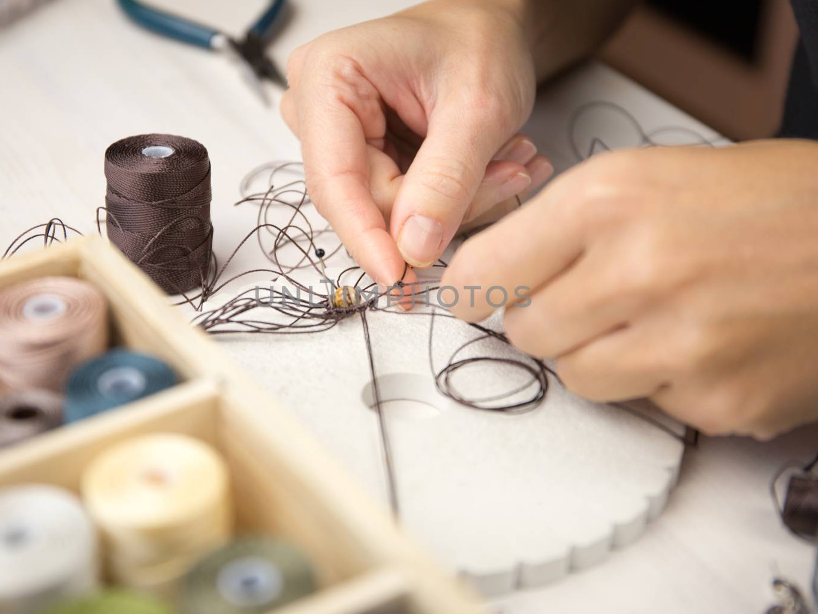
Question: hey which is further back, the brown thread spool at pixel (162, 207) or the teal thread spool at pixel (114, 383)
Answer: brown thread spool

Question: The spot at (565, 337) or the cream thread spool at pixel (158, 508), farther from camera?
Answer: spot at (565, 337)

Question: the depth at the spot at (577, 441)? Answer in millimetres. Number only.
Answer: 433

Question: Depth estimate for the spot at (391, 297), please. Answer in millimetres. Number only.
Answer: 482

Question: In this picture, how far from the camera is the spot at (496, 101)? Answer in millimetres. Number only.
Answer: 508

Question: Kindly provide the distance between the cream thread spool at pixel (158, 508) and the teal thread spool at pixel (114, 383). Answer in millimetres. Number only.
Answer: 47

